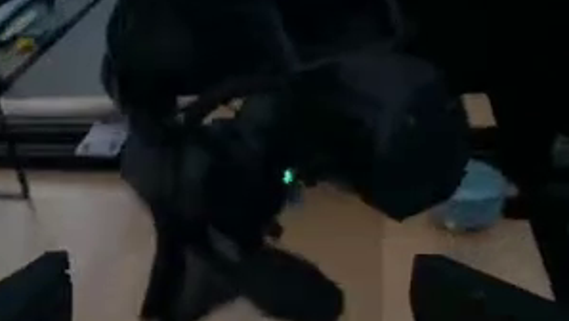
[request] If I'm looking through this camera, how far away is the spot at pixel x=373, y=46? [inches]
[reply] Roughly 13.3 inches from the viewpoint.
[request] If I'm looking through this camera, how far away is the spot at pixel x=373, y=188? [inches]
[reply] Roughly 12.5 inches from the viewpoint.
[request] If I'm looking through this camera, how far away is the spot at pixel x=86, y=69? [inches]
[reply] Roughly 108.0 inches from the viewpoint.
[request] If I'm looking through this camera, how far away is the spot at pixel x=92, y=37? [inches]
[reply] Roughly 123.3 inches from the viewpoint.
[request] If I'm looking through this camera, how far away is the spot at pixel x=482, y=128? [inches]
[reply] Roughly 26.0 inches from the viewpoint.
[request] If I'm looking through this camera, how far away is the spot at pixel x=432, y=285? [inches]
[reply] Roughly 4.2 inches from the viewpoint.
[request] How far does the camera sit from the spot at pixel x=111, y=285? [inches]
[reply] Depth: 20.0 inches.
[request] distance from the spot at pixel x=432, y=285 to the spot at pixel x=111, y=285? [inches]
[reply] Just about 17.5 inches.
